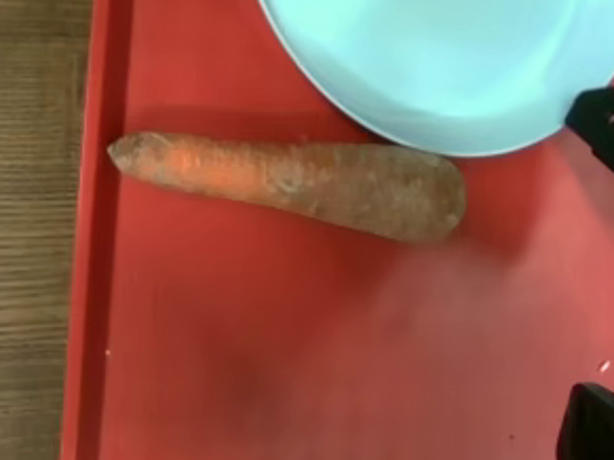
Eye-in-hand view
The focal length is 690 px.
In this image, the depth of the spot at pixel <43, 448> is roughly 23.6 cm.
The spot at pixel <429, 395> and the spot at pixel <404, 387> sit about 1.3 cm from each other.
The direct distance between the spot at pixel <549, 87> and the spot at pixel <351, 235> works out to 10.5 cm.
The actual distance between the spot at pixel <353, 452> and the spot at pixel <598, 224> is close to 14.9 cm.
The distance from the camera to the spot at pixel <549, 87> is 29.3 cm.
